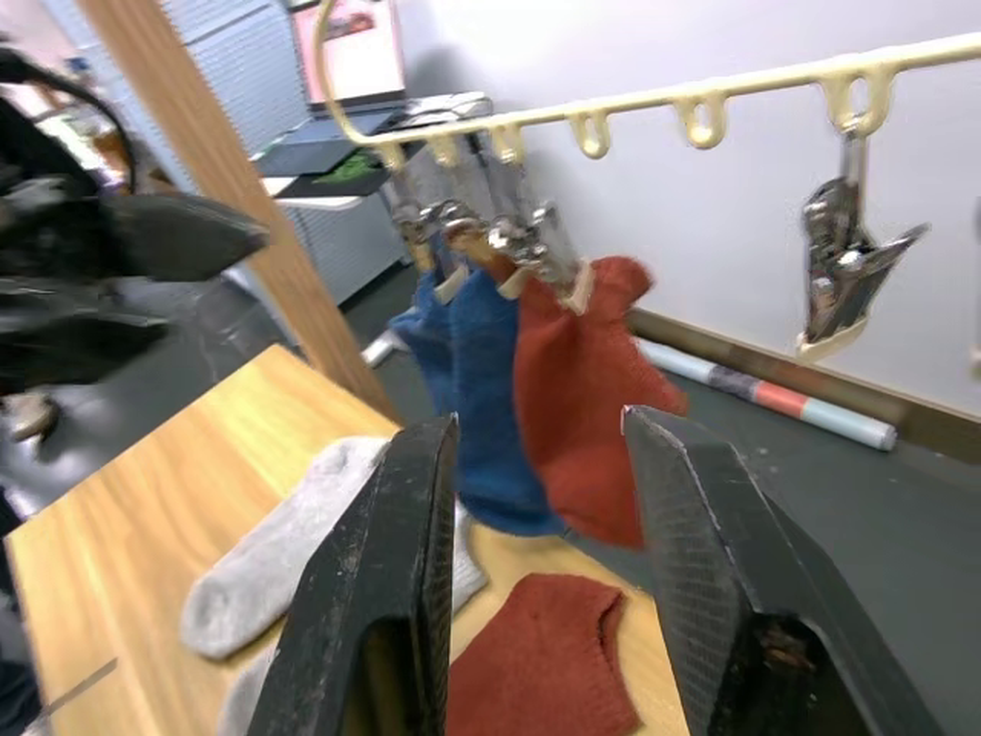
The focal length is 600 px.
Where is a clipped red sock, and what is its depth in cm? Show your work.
Location: (540, 673)
Opposite edges: (463, 654), (616, 654)
Span in the image = 616 − 463 = 153 px
Real span ≈ 8.0 cm
Distance from the camera = focal length × real span ÷ span in the image = 600 × 8.0 ÷ 153 = 31.4 cm
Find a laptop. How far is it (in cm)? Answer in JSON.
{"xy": [362, 34], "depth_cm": 128.7}
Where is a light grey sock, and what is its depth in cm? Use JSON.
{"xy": [242, 594], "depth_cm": 38.2}
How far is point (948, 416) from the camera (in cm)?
96.1
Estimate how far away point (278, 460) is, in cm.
50.0
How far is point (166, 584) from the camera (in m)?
0.425
